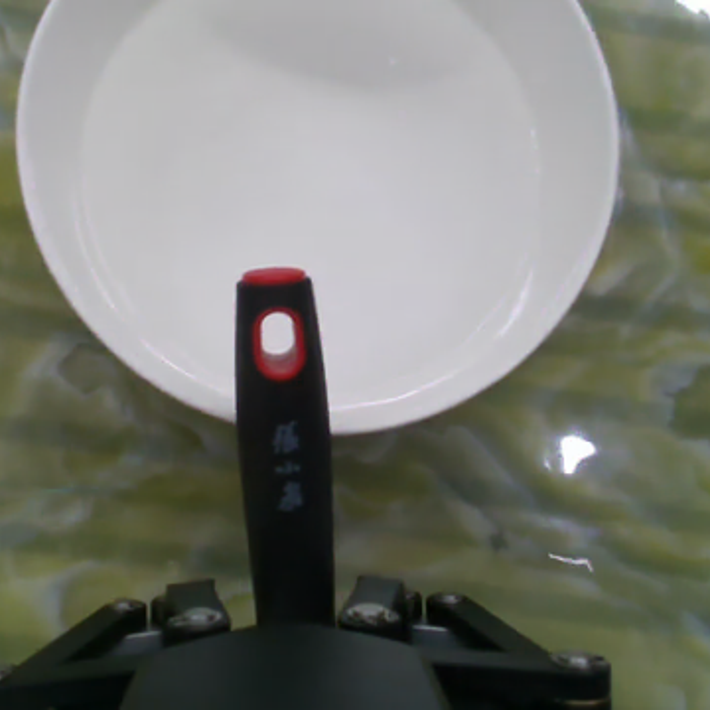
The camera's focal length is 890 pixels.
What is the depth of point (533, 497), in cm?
35.1
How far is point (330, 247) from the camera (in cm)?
33.2
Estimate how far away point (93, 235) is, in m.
0.291
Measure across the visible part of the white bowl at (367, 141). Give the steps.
Physical span ~ 17.5 cm
Edges: (30, 216), (608, 216)
Span in the image = 608 - 30 = 578 px
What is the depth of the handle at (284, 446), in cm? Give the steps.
Physical span ~ 2.5 cm
Edges: (240, 448), (330, 445)
Span in the image = sqrt((330 - 240)**2 + (448 - 445)**2) = 90 px
Distance = focal length * physical span / span in the image = 890 * 2.5 / 90 = 24.7 cm
